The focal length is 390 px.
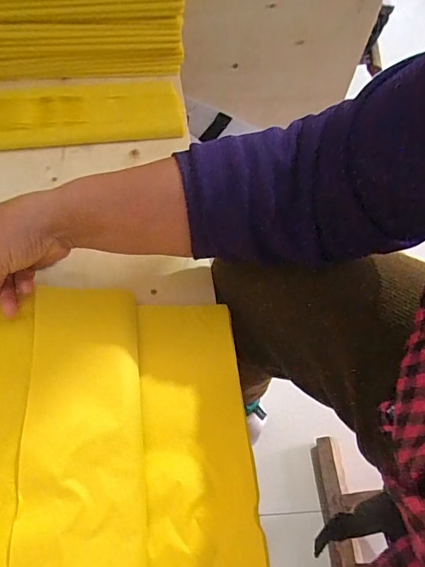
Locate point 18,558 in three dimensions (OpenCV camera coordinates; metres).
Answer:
(-0.121, 0.174, 0.208)

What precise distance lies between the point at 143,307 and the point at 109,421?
117 millimetres

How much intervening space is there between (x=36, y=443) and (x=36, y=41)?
59.1 centimetres

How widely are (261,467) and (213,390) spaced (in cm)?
46.2

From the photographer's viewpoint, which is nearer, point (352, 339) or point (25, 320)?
point (25, 320)

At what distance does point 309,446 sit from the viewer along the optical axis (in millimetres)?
733

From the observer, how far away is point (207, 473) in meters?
0.275

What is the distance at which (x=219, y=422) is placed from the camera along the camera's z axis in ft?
1.012

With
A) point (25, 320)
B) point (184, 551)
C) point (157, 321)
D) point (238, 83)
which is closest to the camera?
point (184, 551)

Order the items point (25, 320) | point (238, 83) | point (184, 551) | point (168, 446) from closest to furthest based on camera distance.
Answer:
point (184, 551)
point (168, 446)
point (25, 320)
point (238, 83)

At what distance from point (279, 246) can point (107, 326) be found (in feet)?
0.534

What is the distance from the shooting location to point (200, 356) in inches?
13.58

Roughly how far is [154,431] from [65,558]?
10.8cm

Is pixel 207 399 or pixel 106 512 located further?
pixel 207 399

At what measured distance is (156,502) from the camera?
0.255 m

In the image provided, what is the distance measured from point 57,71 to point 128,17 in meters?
0.129

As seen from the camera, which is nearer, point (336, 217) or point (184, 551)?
point (184, 551)

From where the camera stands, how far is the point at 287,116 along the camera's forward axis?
37.37 inches

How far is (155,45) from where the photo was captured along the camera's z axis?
652mm

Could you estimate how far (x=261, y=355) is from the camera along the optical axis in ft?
1.355

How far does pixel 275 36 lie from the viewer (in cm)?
83.6

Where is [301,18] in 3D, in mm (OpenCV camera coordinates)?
(144, -456, 826)

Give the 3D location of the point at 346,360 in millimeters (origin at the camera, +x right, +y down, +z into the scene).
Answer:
(125, 79, 399)
